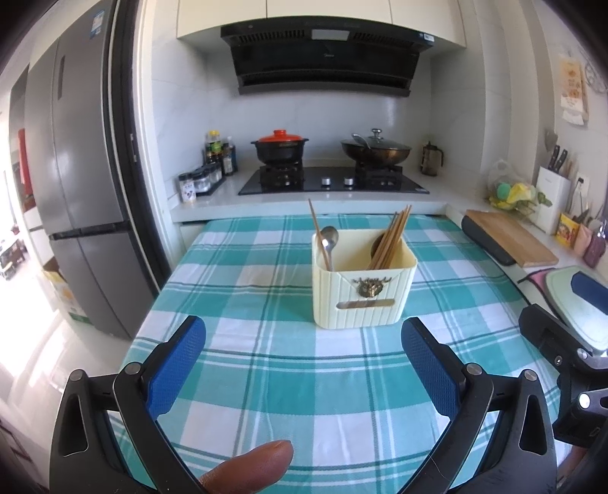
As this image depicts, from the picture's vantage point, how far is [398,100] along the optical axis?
3.386 feet

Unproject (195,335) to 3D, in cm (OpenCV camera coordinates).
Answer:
(-5.1, 4.0, 9.9)

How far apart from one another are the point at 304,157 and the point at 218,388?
1193mm

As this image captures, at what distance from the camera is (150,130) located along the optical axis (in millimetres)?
572

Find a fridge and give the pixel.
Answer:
[84,190]

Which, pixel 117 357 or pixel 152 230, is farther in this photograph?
pixel 117 357

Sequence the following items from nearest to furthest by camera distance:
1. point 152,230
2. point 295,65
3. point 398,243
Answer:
point 398,243 < point 152,230 < point 295,65

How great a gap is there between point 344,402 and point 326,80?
1.24 metres

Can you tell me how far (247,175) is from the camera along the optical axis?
1.10 metres

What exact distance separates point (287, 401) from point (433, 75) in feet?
5.15

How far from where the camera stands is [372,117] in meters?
1.10

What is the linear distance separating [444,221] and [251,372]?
78.5cm

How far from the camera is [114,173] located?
0.61m

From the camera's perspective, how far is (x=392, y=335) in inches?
14.37

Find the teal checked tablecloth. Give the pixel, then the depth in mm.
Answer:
(266, 380), 305 mm

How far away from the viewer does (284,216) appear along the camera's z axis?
30.43 inches

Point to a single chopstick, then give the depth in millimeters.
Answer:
[318, 234], 416 millimeters

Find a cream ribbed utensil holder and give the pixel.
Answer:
(363, 295)

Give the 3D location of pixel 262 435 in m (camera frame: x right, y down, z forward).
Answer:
(-0.051, 0.235, 0.230)

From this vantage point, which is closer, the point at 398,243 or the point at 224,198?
the point at 398,243

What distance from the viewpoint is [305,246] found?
2.032 ft
